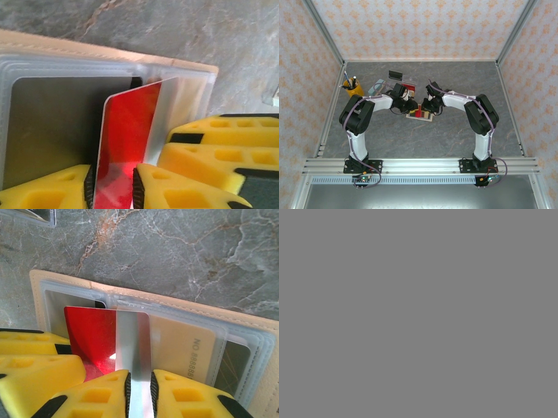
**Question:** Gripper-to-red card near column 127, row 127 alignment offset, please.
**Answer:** 0.6 cm right, 1.4 cm up

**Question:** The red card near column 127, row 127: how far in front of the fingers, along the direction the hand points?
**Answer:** approximately 1.1 cm

